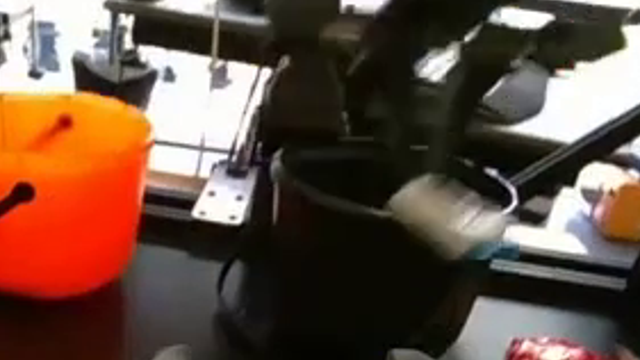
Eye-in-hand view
Prompt: Can you tell me whether the spot at x=518, y=156 or the spot at x=490, y=187 is closer to the camera? Use a full sentence.
Response: In the comparison between the spot at x=518, y=156 and the spot at x=490, y=187, the closer to the camera is the spot at x=490, y=187.

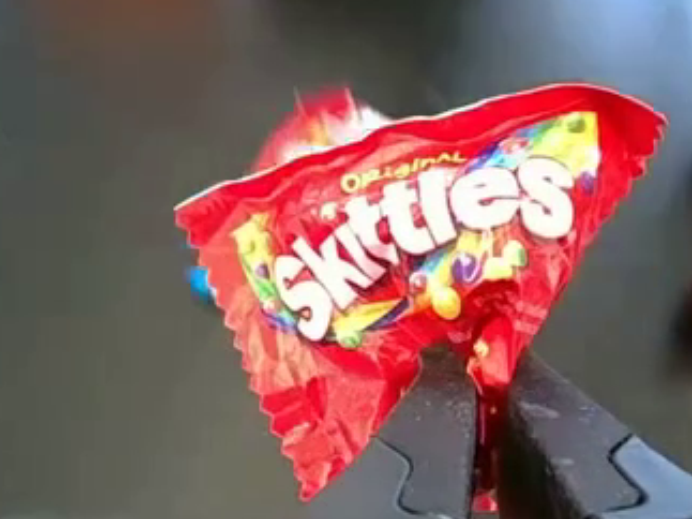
Prompt: Can you tell me whether the spot at x=500, y=50 or the spot at x=54, y=427 is closer to the camera? Use a full sentence.
Response: In the comparison between the spot at x=500, y=50 and the spot at x=54, y=427, the closer to the camera is the spot at x=54, y=427.

